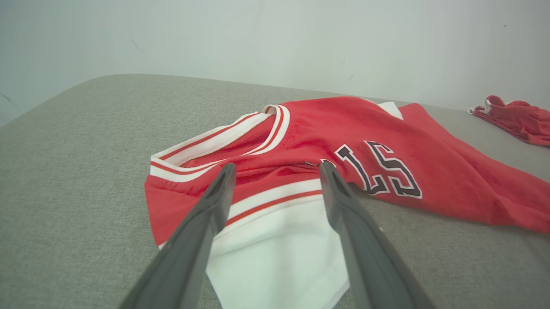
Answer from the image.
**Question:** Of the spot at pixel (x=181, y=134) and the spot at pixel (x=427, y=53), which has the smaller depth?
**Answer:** the spot at pixel (x=181, y=134)

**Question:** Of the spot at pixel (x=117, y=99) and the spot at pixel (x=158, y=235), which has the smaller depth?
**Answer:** the spot at pixel (x=158, y=235)

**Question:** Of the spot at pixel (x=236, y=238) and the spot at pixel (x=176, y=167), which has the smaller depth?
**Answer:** the spot at pixel (x=236, y=238)

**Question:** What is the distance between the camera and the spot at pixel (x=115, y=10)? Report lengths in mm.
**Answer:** ~492 mm

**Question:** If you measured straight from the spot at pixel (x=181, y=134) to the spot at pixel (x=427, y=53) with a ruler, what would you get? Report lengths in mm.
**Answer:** ~681 mm

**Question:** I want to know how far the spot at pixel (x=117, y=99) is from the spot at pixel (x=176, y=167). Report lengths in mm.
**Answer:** ~222 mm

